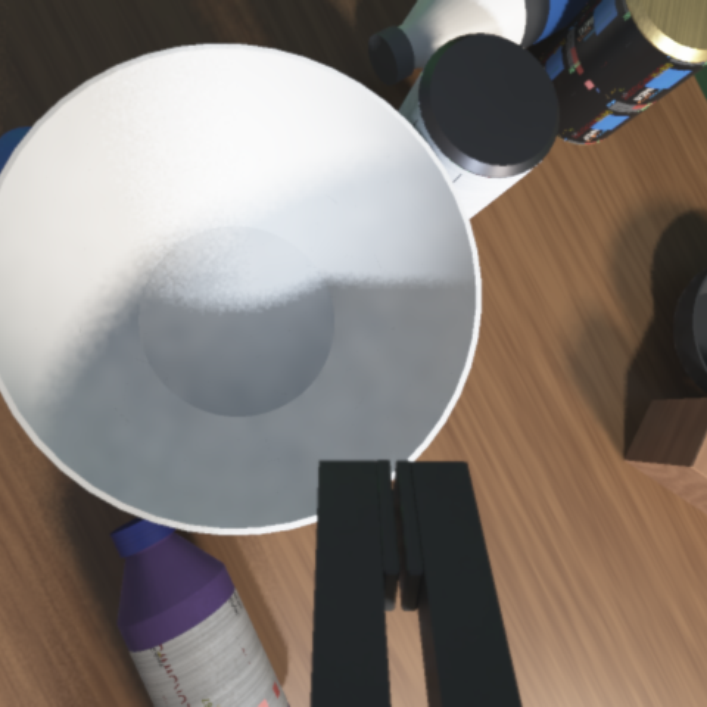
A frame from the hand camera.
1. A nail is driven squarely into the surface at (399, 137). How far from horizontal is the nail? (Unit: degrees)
Roughly 3 degrees
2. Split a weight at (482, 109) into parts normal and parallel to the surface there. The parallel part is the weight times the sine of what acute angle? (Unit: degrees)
Roughly 0 degrees
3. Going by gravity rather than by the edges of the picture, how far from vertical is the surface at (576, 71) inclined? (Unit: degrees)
Roughly 0 degrees
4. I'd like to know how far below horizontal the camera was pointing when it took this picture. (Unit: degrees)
Roughly 76 degrees
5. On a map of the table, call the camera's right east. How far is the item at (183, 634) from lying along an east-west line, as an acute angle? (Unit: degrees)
Roughly 64 degrees
